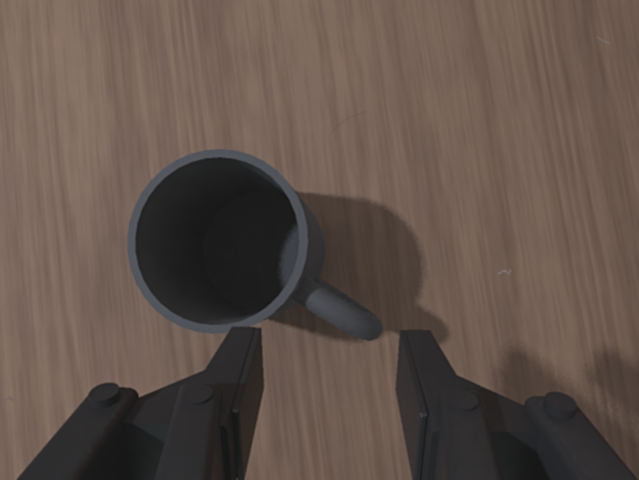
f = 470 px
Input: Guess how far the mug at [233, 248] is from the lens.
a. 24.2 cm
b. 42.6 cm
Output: a
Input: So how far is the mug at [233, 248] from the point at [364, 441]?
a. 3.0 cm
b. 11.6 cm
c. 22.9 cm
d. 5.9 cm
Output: b
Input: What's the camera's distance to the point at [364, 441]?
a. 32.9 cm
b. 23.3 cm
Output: b
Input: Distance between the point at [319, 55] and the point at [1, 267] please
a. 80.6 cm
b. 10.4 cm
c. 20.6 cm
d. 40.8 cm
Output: c
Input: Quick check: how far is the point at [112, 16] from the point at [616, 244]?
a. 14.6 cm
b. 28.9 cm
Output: b
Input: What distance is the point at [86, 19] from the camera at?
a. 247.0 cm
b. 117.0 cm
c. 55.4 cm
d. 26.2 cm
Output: d
